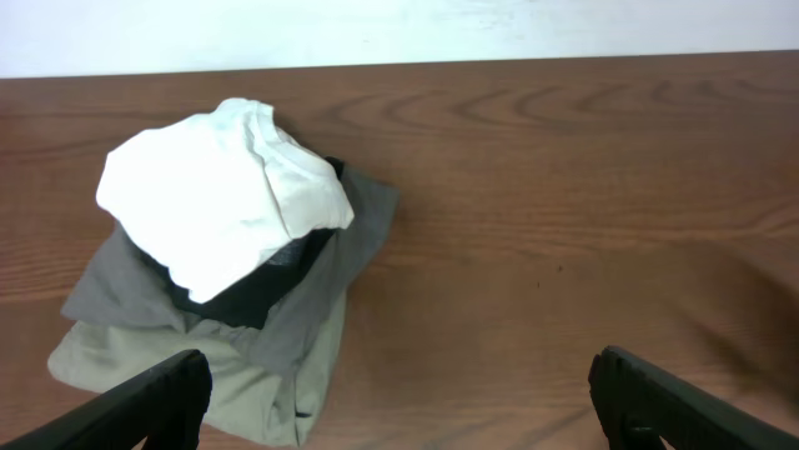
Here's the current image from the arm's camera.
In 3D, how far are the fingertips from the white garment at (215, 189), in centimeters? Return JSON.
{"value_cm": 33.7}
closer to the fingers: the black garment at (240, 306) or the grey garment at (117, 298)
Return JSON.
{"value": "black garment"}
